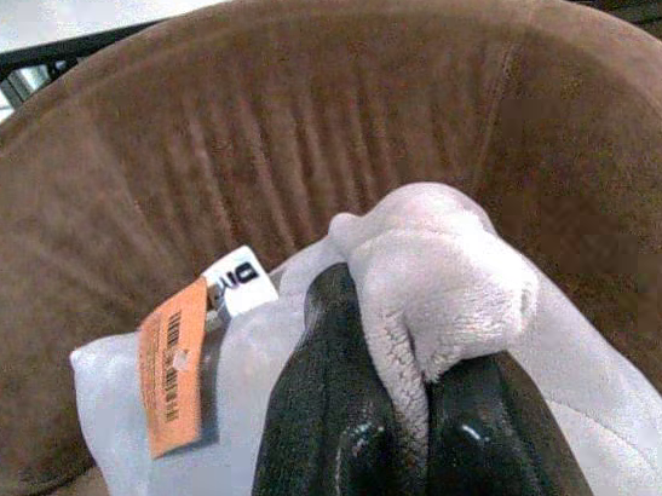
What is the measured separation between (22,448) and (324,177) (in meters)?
0.417

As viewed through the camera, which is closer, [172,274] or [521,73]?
[521,73]

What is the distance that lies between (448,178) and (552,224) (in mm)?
113

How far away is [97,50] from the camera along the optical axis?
0.633 meters

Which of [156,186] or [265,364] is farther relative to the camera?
[156,186]

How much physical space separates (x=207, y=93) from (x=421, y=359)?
0.516m

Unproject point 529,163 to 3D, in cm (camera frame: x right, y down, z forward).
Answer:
(18.2, -7.7, 44.2)

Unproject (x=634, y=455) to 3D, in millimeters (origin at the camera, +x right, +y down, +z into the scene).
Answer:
(63, 43, 100)

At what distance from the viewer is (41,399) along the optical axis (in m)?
0.517

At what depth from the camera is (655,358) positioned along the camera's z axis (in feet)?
1.213

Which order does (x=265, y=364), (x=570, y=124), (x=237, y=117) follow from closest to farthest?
(x=265, y=364)
(x=570, y=124)
(x=237, y=117)

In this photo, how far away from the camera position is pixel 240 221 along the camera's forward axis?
0.551 m

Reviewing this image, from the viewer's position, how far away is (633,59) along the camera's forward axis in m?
0.385

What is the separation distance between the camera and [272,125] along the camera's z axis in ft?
1.716

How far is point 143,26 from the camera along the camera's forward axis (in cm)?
64.5

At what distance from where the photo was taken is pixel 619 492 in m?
0.094

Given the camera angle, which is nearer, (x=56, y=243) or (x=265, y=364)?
(x=265, y=364)

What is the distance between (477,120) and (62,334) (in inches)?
18.95

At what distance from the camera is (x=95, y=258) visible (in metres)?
0.537

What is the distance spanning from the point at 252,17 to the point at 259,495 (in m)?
0.544

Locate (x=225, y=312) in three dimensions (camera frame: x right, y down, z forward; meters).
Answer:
(-0.030, 0.019, 0.143)

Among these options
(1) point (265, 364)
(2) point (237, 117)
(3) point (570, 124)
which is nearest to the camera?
(1) point (265, 364)
